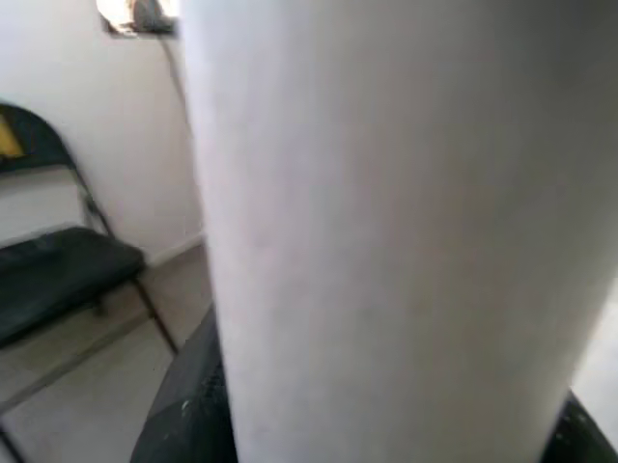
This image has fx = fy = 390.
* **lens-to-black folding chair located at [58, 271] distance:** 33.6 inches
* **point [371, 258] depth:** 2.0 inches
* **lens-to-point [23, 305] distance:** 31.2 inches
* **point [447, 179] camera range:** 1.9 inches
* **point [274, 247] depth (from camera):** 2.1 inches
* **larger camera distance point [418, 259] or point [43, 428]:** point [43, 428]
